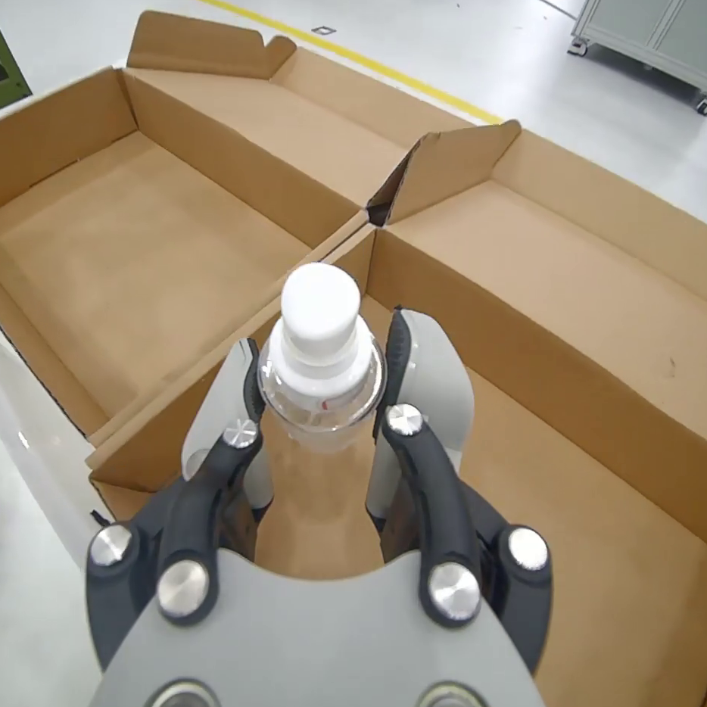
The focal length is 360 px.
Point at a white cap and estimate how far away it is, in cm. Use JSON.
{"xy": [319, 339], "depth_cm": 8.1}
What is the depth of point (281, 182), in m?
0.284
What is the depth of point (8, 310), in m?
0.243
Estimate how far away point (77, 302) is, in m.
0.281
